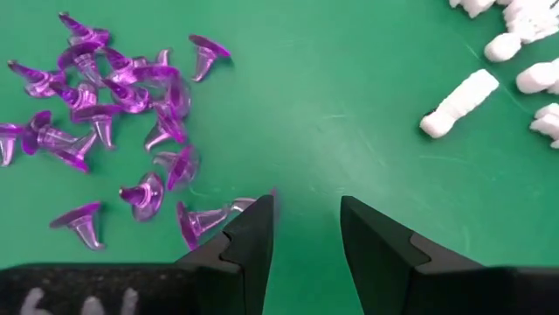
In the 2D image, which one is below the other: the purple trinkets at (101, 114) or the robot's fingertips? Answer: The robot's fingertips.
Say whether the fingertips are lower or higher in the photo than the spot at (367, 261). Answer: Higher.
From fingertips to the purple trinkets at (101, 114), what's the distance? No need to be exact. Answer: Roughly 12 centimetres.
